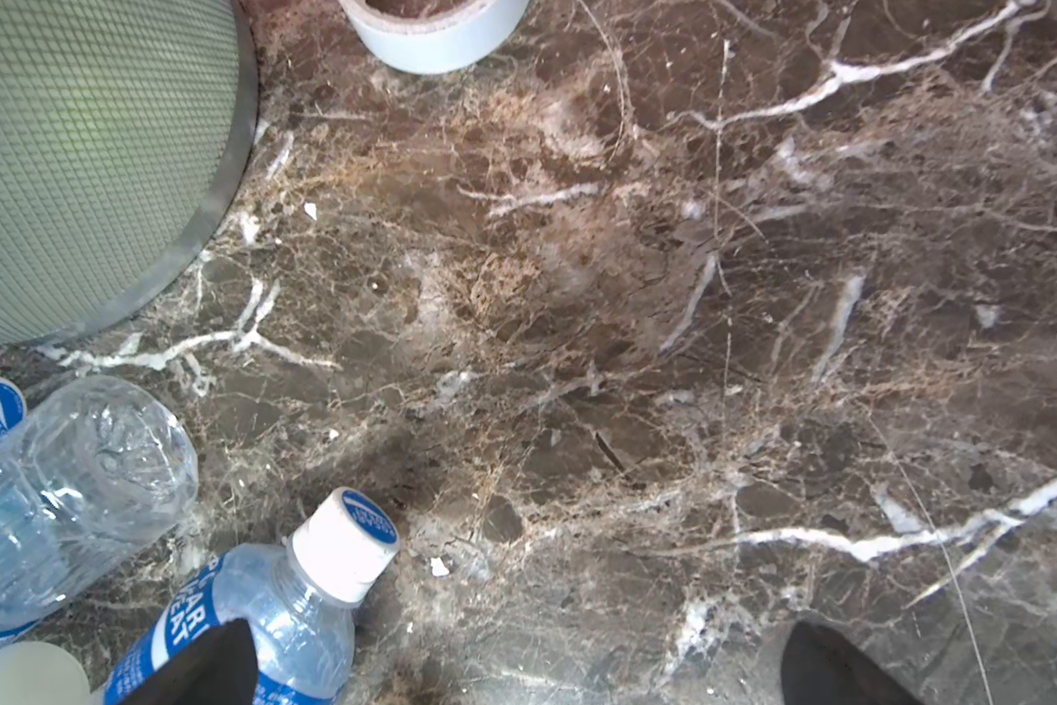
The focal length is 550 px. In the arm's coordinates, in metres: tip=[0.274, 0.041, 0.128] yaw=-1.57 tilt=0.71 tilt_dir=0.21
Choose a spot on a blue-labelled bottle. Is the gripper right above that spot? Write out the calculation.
Blue-labelled bottle: at (296, 589)
Where the gripper would land: (562, 557)
Gap right in the picture ~ -0.083 m
Gap up in the picture ~ -0.004 m
Picture right, in the arm's axes = (cos(yaw), sin(yaw)) = (cos(-1.57), sin(-1.57)) = (0.001, -1.000)
Picture up, in the arm's axes = (-sin(yaw), cos(yaw)) = (1.000, 0.001)
Move = gap right * picture right + gap up * picture up = -0.083 * (0.001, -1.000) + (-0.004) * (1.000, 0.001) = (-0.004, 0.083) m
New position = tip + move = (0.274, 0.041) + (-0.004, 0.083) = (0.270, 0.124) m
Length of the move = sqrt((-0.004)**2 + 0.083**2) = 0.083 m
Lined up (within 0.02 m)? 0.083 >= 0.02, so no
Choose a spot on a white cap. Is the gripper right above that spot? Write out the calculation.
White cap: at (345, 542)
Where the gripper would land: (562, 557)
Gap right in the picture ~ -0.066 m
Gap up in the picture ~ 0.009 m
Picture right, in the arm's axes = (cos(yaw), sin(yaw)) = (cos(-1.57), sin(-1.57)) = (0.001, -1.000)
Picture up, in the arm's axes = (-sin(yaw), cos(yaw)) = (1.000, 0.001)
Move = gap right * picture right + gap up * picture up = -0.066 * (0.001, -1.000) + 0.009 * (1.000, 0.001) = (0.009, 0.066) m
New position = tip + move = (0.274, 0.041) + (0.009, 0.066) = (0.283, 0.107) m
Length of the move = sqrt(0.009**2 + 0.066**2) = 0.067 m
Lined up (within 0.02 m)? 0.067 >= 0.02, so no
